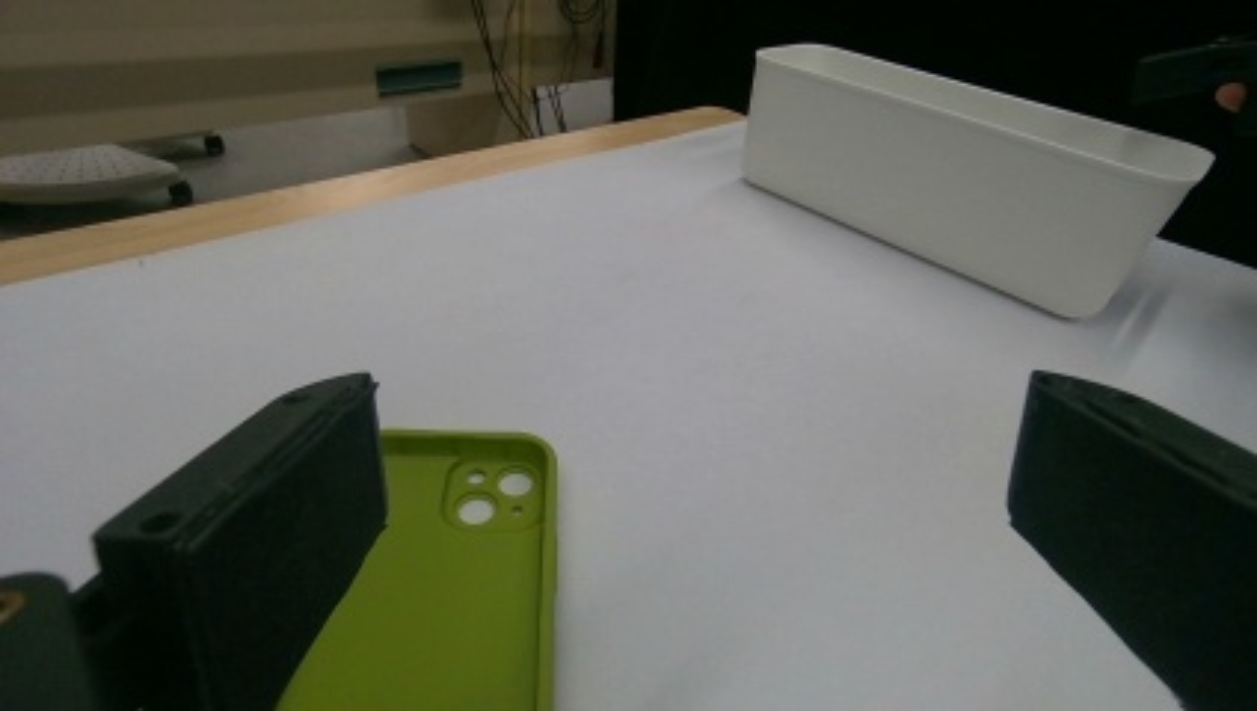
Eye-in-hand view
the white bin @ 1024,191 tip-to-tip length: 25.3 centimetres
